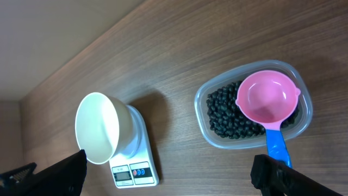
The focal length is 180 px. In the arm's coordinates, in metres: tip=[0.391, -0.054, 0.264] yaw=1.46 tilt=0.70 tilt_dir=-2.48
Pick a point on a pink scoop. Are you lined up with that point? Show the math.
Pink scoop: at (265, 98)
Spot straight below the gripper: (241, 125)
Error right in the image ≈ 0.035 m
Error up in the image ≈ 0.043 m
Image right, in the arm's axes = (cos(yaw), sin(yaw)) = (cos(1.46), sin(1.46)) = (0.111, 0.994)
Image up, in the arm's axes = (-sin(yaw), cos(yaw)) = (-0.994, 0.111)
Move = error right * image right + error up * image up = 0.035 * (0.111, 0.994) + 0.043 * (-0.994, 0.111) = (-0.039, 0.040) m
Target = tip + move = (0.391, -0.054) + (-0.039, 0.040) = (0.352, -0.014) m
Length of the move = sqrt((-0.039)^2 + 0.040^2) = 0.056 m
Lined up (within 0.02 m)? 0.056 >= 0.02, so no
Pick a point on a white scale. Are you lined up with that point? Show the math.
White scale: at (135, 170)
Spot straight below the gripper: (241, 125)
Error right in the image ≈ -0.262 m
Error up in the image ≈ -0.133 m
Image right, in the arm's axes = (cos(yaw), sin(yaw)) = (cos(1.46), sin(1.46)) = (0.111, 0.994)
Image up, in the arm's axes = (-sin(yaw), cos(yaw)) = (-0.994, 0.111)
Move = error right * image right + error up * image up = -0.262 * (0.111, 0.994) + (-0.133) * (-0.994, 0.111) = (0.103, -0.275) m
Target = tip + move = (0.391, -0.054) + (0.103, -0.275) = (0.494, -0.329) m
Length of the move = sqrt(0.103^2 + (-0.275)^2) = 0.294 m
Lined up (within 0.02 m)? 0.294 >= 0.02, so no
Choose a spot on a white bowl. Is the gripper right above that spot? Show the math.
White bowl: at (98, 127)
Spot straight below the gripper: (241, 125)
Error right in the image ≈ -0.364 m
Error up in the image ≈ -0.029 m
Image right, in the arm's axes = (cos(yaw), sin(yaw)) = (cos(1.46), sin(1.46)) = (0.111, 0.994)
Image up, in the arm's axes = (-sin(yaw), cos(yaw)) = (-0.994, 0.111)
Move = error right * image right + error up * image up = -0.364 * (0.111, 0.994) + (-0.029) * (-0.994, 0.111) = (-0.012, -0.365) m
Target = tip + move = (0.391, -0.054) + (-0.012, -0.365) = (0.379, -0.419) m
Length of the move = sqrt((-0.012)^2 + (-0.365)^2) = 0.365 m
Lined up (within 0.02 m)? 0.365 >= 0.02, so no
